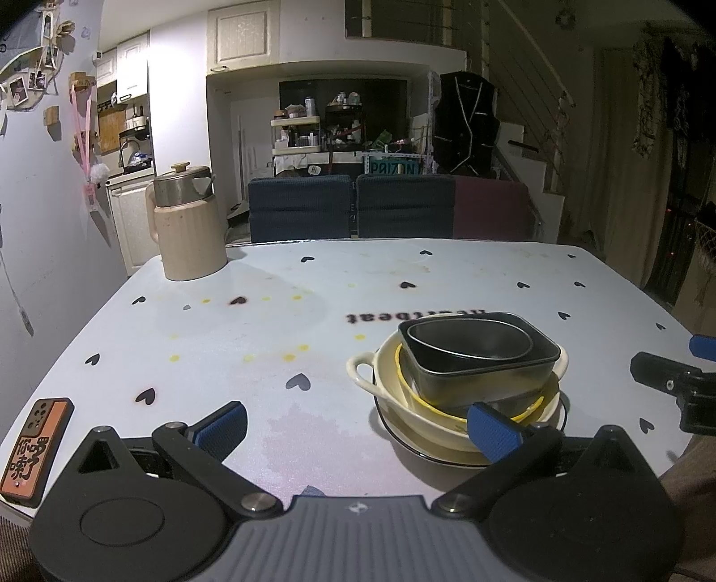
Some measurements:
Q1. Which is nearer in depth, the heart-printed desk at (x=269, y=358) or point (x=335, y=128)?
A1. The heart-printed desk at (x=269, y=358).

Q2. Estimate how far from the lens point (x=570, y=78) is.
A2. About 163 cm.

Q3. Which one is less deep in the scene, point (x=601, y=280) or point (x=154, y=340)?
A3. Point (x=154, y=340).

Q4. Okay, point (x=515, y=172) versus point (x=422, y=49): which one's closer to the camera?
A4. Point (x=422, y=49).

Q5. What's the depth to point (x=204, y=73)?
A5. About 147 cm.

